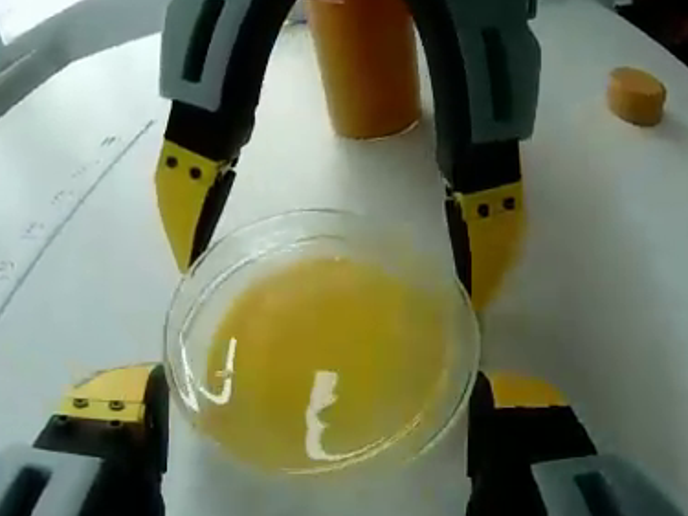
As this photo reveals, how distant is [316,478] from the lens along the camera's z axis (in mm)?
121

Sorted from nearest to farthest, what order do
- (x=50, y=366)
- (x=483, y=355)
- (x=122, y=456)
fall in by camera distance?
(x=122, y=456) → (x=483, y=355) → (x=50, y=366)

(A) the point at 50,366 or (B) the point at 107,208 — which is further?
(B) the point at 107,208

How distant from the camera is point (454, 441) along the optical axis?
12.4cm

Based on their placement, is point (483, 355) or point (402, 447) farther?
point (483, 355)

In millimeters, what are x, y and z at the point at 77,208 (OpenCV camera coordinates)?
(-215, -34, 261)

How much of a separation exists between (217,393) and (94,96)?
0.53m

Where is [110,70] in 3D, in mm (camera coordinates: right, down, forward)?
(-404, -317, 530)

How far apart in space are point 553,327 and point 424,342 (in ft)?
0.18

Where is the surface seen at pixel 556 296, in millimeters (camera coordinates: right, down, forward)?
(94, 19, 153)

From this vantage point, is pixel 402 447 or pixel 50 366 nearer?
pixel 402 447

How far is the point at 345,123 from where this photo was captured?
0.24 m

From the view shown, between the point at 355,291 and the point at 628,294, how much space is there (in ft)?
0.42

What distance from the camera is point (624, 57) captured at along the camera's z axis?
284 mm

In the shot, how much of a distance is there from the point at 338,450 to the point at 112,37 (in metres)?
1.58

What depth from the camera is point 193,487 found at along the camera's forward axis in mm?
125

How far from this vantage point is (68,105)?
45.7cm

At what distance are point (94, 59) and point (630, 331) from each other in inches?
37.86

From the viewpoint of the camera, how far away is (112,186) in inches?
10.67

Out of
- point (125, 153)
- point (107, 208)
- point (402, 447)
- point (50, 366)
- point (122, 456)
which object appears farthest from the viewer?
point (125, 153)

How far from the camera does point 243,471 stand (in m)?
0.13

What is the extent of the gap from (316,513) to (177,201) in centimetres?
12.3

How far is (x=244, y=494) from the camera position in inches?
4.80
